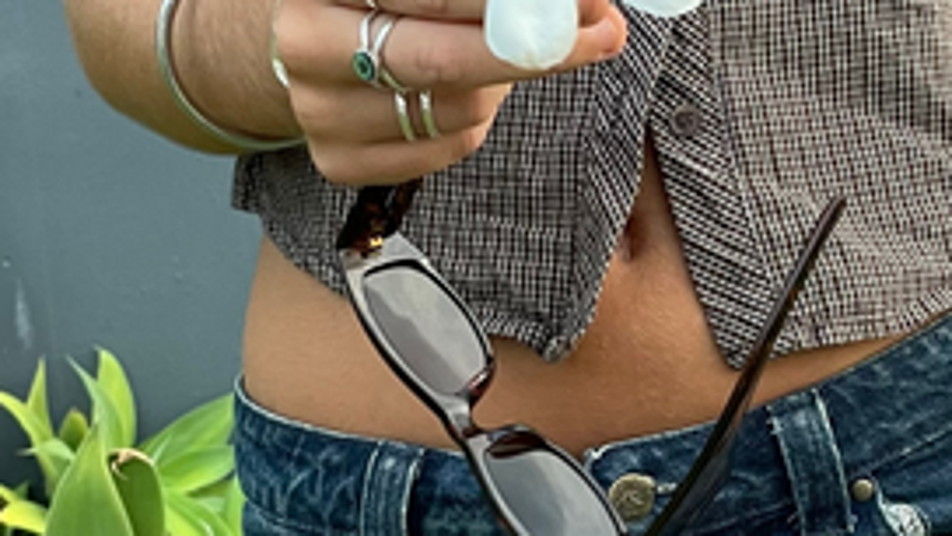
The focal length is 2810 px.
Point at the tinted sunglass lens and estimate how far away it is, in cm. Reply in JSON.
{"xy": [551, 502], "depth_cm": 91.8}
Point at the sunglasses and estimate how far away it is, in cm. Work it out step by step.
Position in the image: (519, 450)
Edge pixels: (337, 246), (691, 523)
Apparent size = √((691 − 337)² + (523 − 246)²) = 449 px
True size ≈ 14.4 cm
Depth = focal length × true size / apparent size = 2810 × 14.4 / 449 = 90.1 cm
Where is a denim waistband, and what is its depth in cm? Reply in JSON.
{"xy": [761, 460], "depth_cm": 97.4}
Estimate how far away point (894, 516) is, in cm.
98.0
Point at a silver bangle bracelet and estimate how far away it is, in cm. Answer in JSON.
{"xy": [166, 50], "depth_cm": 90.6}
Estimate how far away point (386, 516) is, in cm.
96.4
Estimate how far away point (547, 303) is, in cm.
97.1
